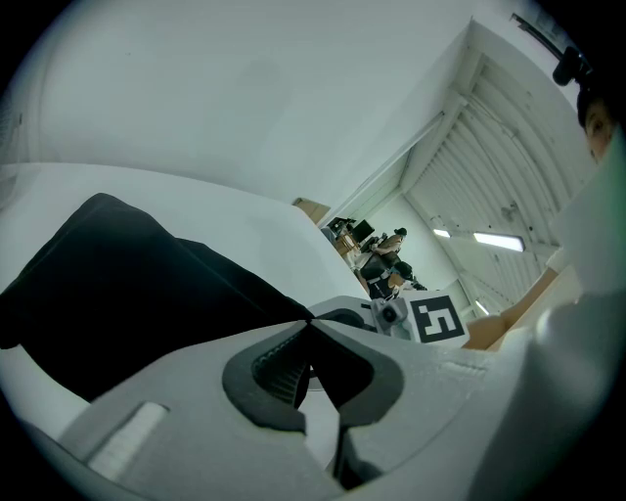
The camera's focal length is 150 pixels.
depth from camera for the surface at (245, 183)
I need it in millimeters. 539
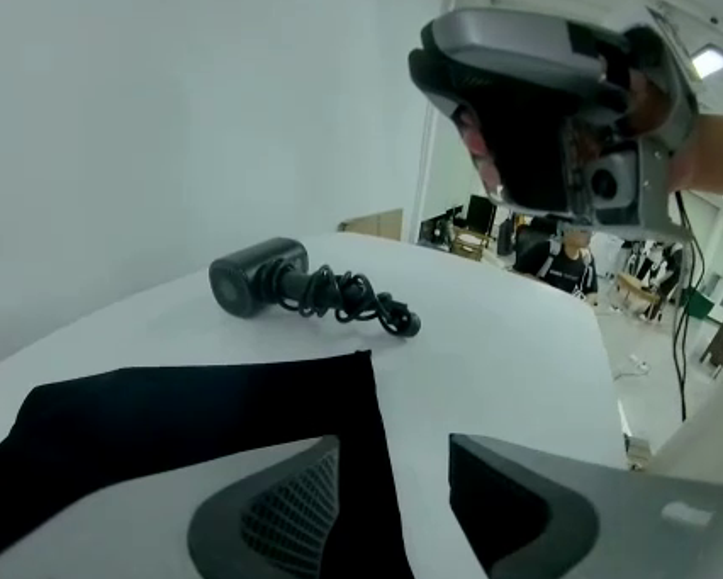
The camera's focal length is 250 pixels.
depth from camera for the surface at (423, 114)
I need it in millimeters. 1245
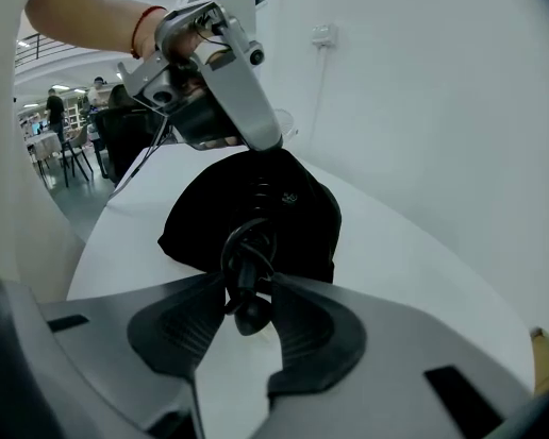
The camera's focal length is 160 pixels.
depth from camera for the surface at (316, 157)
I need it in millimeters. 626
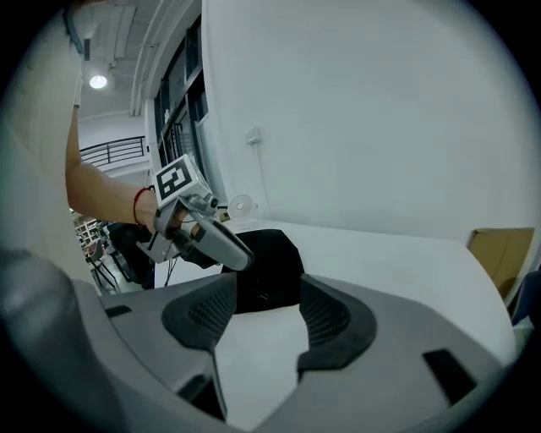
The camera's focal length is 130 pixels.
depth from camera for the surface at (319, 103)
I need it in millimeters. 417
